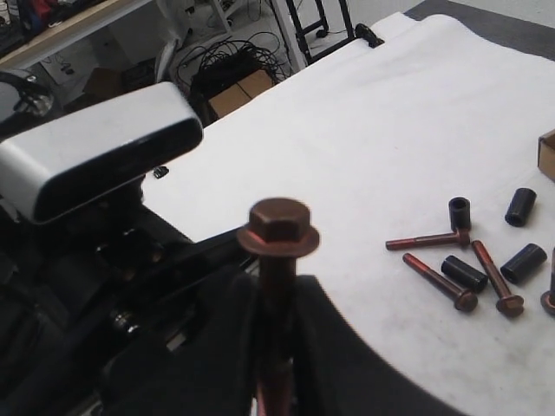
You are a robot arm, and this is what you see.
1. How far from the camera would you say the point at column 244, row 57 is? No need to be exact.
211 cm
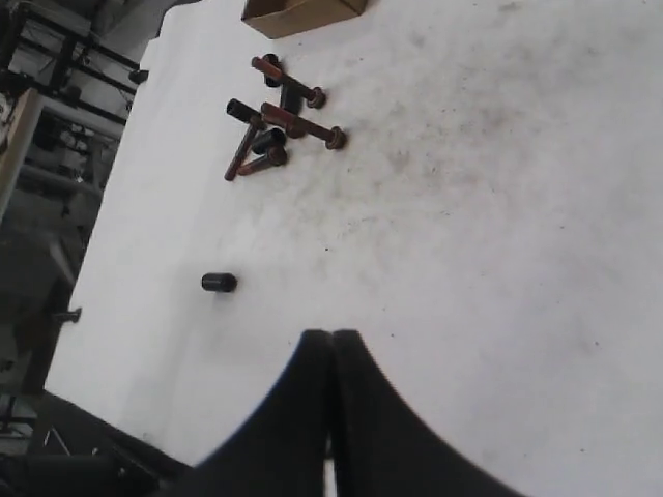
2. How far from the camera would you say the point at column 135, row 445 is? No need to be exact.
48 cm
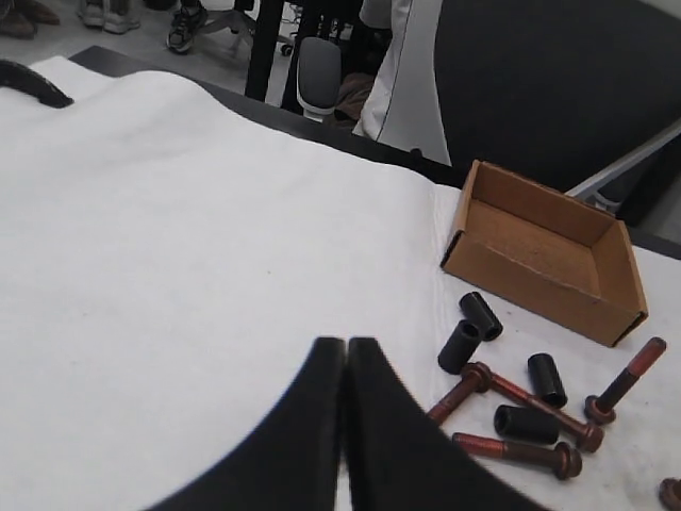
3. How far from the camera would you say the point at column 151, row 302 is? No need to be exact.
31 cm
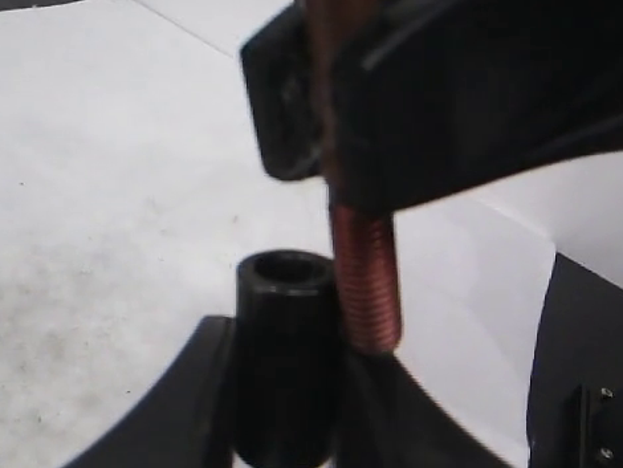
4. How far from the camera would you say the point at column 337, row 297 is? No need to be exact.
11 cm
